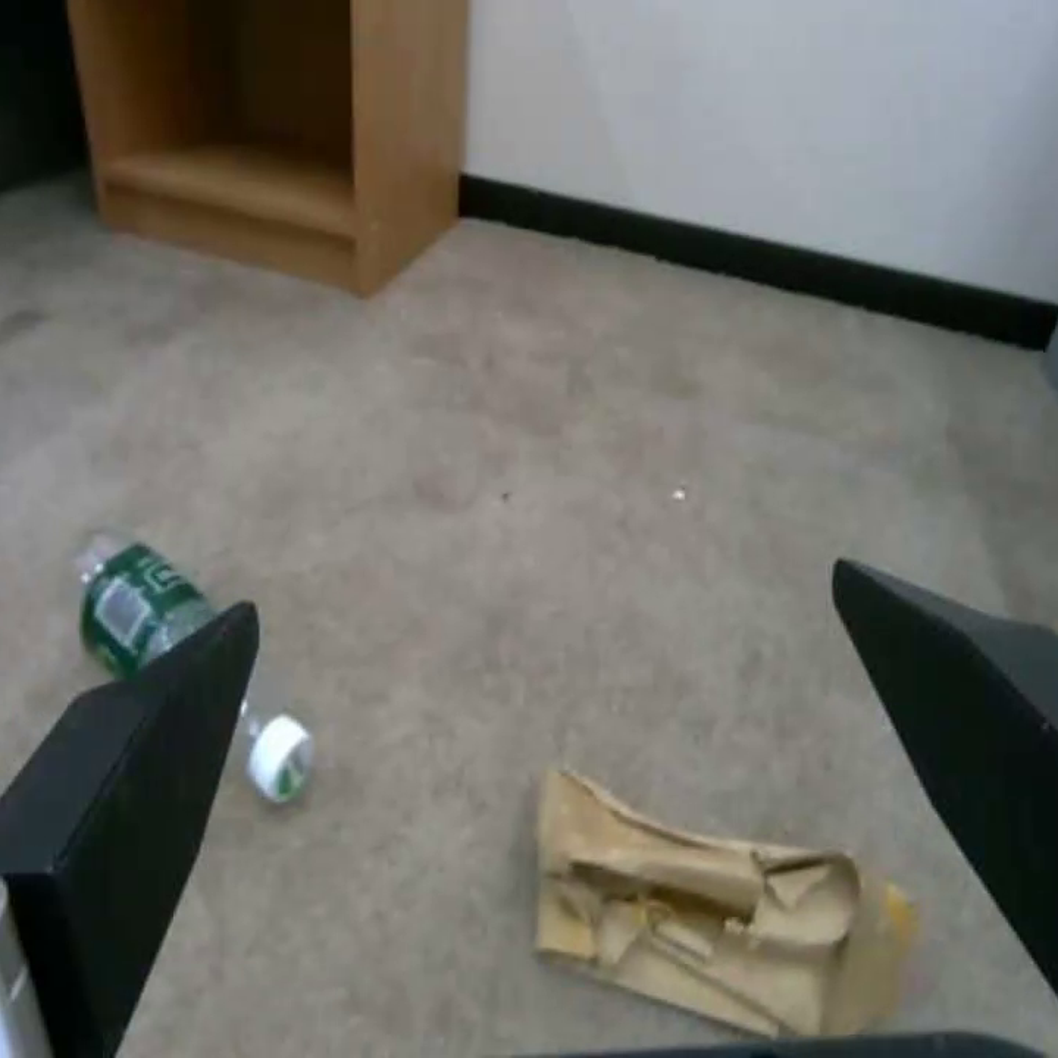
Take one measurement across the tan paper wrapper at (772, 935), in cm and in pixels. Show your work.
Physical span ≈ 16.6 cm
Opposite edges: (539, 866), (900, 974)
Span in the image = √((900 − 539)² + (974 − 866)²) = 377 px
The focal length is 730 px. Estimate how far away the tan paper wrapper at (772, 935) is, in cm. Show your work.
Distance = focal length × physical span ÷ span in the image = 730 × 16.6 ÷ 377 = 32.1 cm
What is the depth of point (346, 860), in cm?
37.6
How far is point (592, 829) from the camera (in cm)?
35.2
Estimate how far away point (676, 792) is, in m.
0.42
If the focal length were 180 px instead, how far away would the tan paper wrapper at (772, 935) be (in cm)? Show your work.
Distance = focal length × physical span ÷ span in the image = 180 × 16.6 ÷ 377 = 7.9 cm
